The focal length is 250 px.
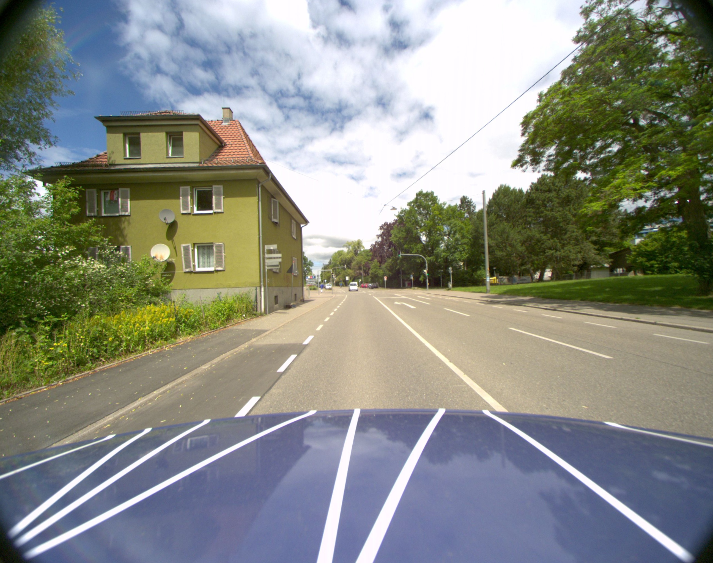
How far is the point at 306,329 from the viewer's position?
9.30 metres

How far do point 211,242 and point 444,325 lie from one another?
10.9m

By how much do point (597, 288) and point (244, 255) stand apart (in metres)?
24.4

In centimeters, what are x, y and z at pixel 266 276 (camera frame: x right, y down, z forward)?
(-445, -38, 1217)

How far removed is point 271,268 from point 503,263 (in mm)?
36227

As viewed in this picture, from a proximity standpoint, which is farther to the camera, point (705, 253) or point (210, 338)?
point (705, 253)

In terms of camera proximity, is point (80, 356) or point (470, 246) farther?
point (470, 246)

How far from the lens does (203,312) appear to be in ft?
29.0

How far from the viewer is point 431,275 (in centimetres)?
4921

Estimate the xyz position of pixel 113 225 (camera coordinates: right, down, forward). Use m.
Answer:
(-11.51, -2.75, 11.81)

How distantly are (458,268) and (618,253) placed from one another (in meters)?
26.2

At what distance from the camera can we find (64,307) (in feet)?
16.2

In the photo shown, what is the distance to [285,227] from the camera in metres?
16.3

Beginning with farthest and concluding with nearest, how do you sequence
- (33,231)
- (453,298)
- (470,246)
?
(470,246)
(453,298)
(33,231)

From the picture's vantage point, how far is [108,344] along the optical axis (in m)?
5.16

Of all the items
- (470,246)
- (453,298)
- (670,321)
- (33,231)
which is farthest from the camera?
(470,246)

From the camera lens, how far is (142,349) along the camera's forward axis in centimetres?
585

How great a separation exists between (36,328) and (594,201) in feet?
64.0

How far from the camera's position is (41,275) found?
5.11 meters

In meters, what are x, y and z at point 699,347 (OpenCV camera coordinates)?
(7.92, 1.46, 5.80)

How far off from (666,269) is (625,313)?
23.1 m

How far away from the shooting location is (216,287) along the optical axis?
1178 cm
